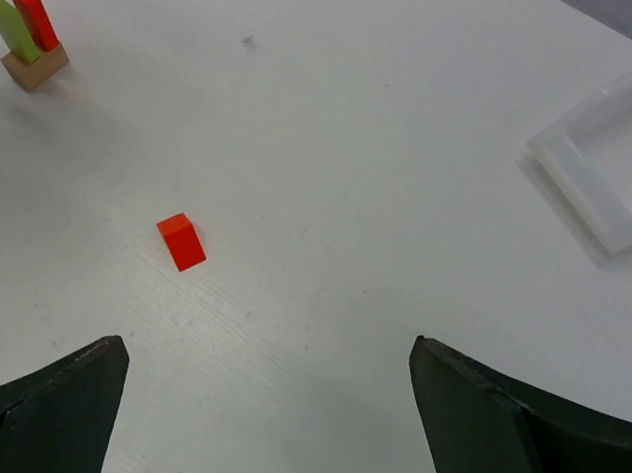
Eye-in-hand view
The loose red block seen at (x=180, y=241) has a width of 2.6 centimetres.
The loose red block seen at (x=180, y=241) has a depth from the camera of 38.4 centimetres.
The estimate for the length of the loose red block seen at (x=180, y=241) is 4.6 centimetres.
